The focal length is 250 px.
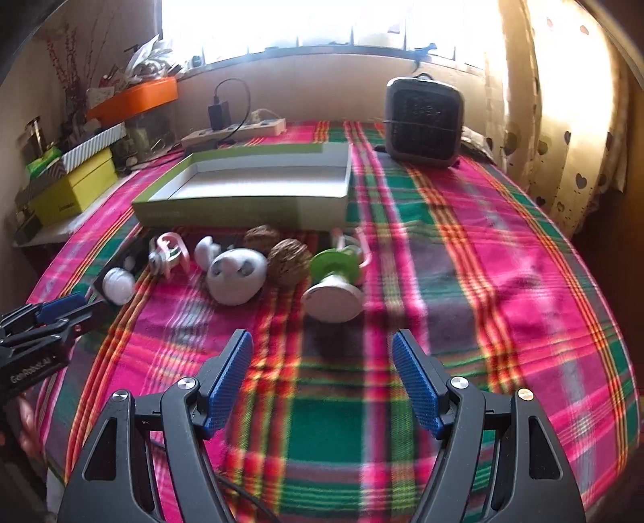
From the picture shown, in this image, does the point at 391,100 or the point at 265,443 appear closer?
the point at 265,443

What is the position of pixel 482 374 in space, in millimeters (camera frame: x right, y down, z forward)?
(96, 62, 113)

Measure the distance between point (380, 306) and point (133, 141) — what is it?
0.71 metres

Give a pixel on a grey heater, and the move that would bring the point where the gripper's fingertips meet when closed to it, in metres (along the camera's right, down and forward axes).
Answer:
(423,121), offset (0.142, -0.244, 0.150)

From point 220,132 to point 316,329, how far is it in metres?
0.52

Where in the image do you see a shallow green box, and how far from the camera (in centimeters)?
[250,209], 20.6 centimeters

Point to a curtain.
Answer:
(564,101)

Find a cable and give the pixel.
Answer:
[169, 254]

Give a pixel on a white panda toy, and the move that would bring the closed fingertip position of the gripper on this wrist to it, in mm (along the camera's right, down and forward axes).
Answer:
(238, 276), offset (-55, -32, 27)

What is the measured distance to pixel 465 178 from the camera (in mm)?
304

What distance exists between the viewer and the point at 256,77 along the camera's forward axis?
500mm

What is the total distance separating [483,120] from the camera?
50.0 centimetres

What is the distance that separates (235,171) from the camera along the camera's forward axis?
32.1cm

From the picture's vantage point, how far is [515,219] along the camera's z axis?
0.23m

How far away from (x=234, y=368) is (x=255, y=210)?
14.8 centimetres

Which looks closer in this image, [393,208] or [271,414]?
[271,414]

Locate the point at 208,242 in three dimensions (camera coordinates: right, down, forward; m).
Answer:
(-0.086, -0.021, 0.175)

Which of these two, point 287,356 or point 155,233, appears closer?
point 287,356

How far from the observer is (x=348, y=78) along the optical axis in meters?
0.50

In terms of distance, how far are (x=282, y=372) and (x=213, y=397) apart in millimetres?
62

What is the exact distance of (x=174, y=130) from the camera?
0.57 meters

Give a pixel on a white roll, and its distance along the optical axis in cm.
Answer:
(118,285), 15.0 cm

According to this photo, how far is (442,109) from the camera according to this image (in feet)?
0.84
